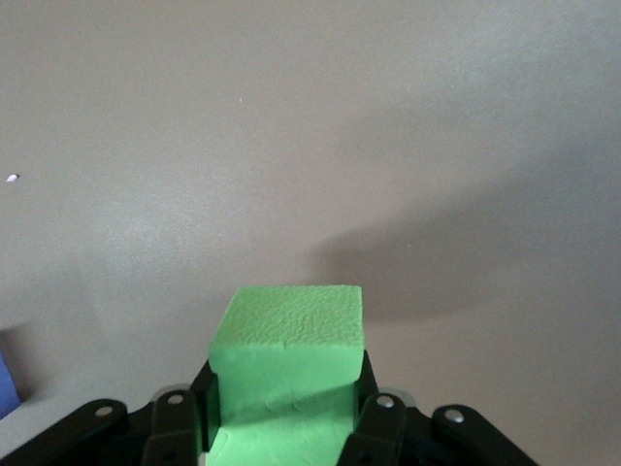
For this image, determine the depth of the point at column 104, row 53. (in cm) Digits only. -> 23.7
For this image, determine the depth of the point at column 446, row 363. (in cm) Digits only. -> 26.2
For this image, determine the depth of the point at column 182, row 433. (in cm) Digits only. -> 9.2
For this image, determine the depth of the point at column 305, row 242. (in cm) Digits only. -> 25.2
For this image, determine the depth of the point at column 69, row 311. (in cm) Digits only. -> 27.2
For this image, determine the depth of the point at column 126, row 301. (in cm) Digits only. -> 26.8
